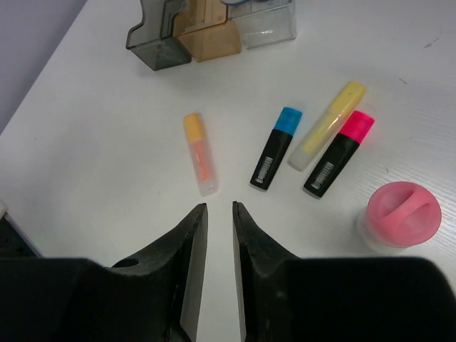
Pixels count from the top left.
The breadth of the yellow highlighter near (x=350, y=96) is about 2 cm.
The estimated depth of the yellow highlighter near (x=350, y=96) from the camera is 32 cm.
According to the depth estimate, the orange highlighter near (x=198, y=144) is 38 cm from the camera.
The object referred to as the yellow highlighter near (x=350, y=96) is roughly 12 cm long.
